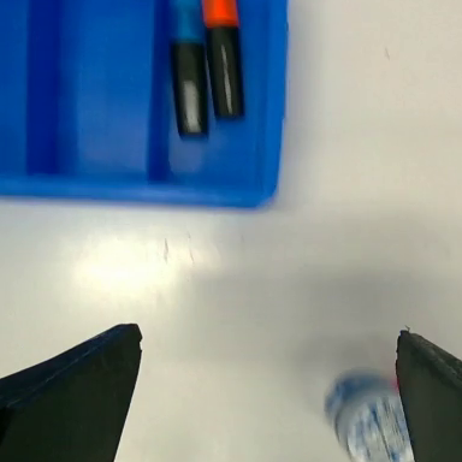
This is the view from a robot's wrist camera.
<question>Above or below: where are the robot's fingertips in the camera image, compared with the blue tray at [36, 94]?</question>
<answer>below</answer>
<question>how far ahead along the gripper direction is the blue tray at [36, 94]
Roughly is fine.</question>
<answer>roughly 23cm</answer>
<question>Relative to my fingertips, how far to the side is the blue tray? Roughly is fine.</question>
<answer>left 17cm</answer>
